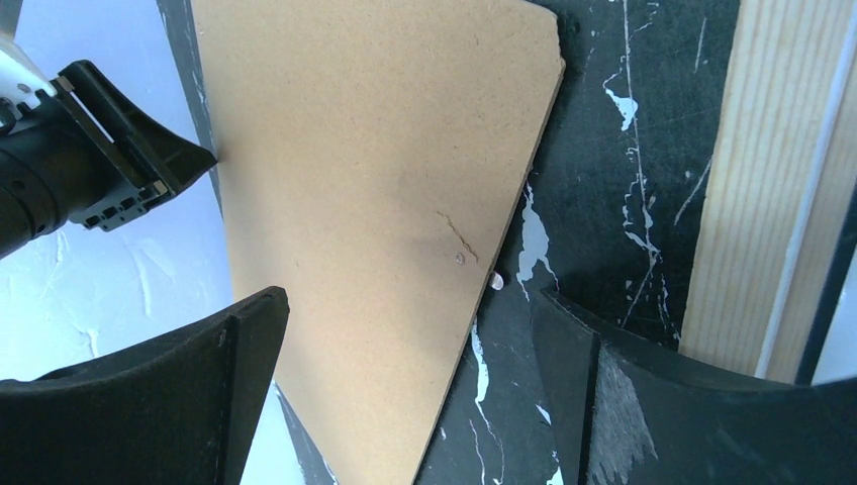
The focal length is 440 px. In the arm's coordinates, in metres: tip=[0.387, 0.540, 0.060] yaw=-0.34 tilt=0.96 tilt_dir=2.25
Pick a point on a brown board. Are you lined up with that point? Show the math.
Brown board: at (382, 96)
Going straight down, the gripper lands at: (479, 267)
Offset right in the image ≈ -0.058 m
Offset up in the image ≈ 0.059 m
Image right, in the arm's axes = (cos(yaw), sin(yaw)) = (cos(-0.34), sin(-0.34)) = (0.943, -0.333)
Image up, in the arm's axes = (-sin(yaw), cos(yaw)) = (0.333, 0.943)
Move = offset right · image right + offset up · image up = -0.058 · (0.943, -0.333) + 0.059 · (0.333, 0.943) = (-0.035, 0.075) m
Target = tip + move = (0.387, 0.540) + (-0.035, 0.075) = (0.352, 0.615) m
Length of the move = √((-0.035)² + 0.075²) = 0.083 m
Lined up (within 0.02 m)? 0.083 ≥ 0.02, so no
